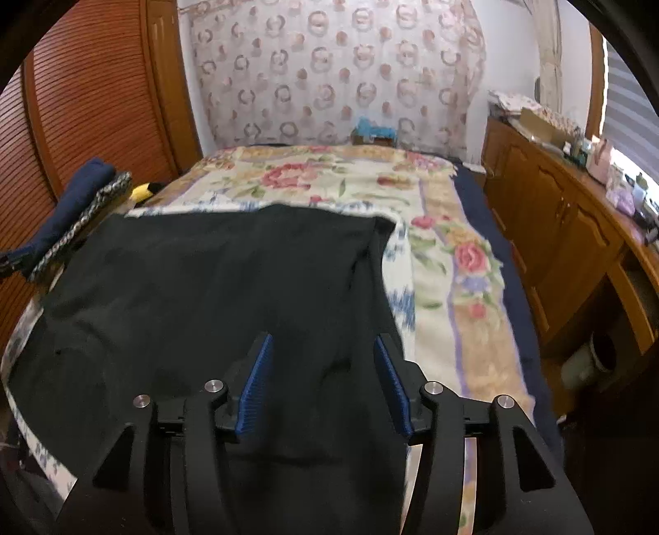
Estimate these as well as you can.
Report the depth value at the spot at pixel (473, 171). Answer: about 1555mm
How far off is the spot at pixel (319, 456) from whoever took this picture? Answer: about 118mm
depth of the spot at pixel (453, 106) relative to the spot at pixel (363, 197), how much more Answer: about 509mm
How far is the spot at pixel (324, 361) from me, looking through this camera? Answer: about 167mm
